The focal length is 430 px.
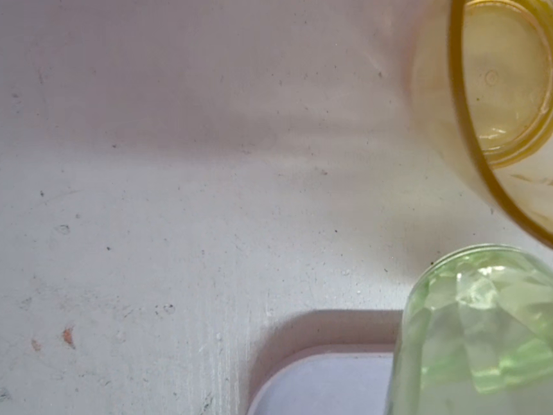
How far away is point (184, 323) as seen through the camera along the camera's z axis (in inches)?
7.07

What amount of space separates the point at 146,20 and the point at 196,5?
0.67 inches

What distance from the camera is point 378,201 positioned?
0.16 m

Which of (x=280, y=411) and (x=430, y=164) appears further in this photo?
(x=280, y=411)

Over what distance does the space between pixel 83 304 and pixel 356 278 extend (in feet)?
0.34

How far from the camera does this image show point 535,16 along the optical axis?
0.15m

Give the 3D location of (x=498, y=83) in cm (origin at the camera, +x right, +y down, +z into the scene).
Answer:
(8.3, -4.4, 15.1)

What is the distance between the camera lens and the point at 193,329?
0.591 feet

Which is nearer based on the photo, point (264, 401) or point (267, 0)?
point (267, 0)

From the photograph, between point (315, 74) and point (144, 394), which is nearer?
point (315, 74)

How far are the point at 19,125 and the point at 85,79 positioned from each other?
0.03m

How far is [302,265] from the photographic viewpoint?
6.74 inches

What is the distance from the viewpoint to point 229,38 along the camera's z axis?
160 mm

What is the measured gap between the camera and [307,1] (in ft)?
0.51

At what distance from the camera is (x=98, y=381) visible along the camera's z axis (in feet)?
0.61

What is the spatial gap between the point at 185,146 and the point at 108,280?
2.23 inches

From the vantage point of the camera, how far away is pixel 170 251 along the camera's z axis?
0.574 ft

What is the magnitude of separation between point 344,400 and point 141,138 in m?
0.12

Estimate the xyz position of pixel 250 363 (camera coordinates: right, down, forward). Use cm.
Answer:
(-0.9, 6.1, 18.1)

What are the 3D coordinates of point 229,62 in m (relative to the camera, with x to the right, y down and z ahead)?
(-0.014, -0.046, 0.161)

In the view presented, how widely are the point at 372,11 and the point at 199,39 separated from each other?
0.06 metres
